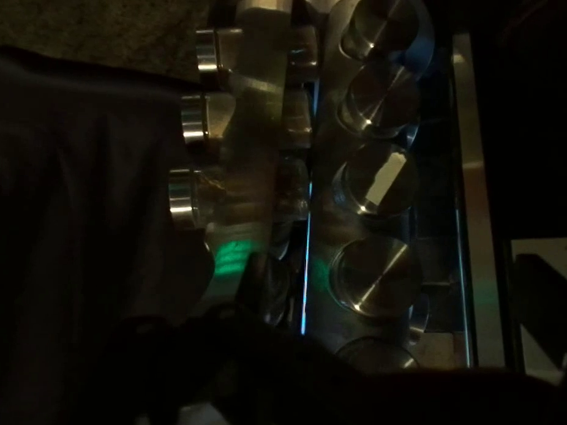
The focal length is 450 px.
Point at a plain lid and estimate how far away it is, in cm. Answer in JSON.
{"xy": [378, 277], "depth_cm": 23.8}
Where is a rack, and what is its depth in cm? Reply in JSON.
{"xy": [327, 235], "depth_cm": 27.6}
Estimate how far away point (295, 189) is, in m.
0.29
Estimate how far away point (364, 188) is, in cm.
25.3
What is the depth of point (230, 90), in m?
0.31
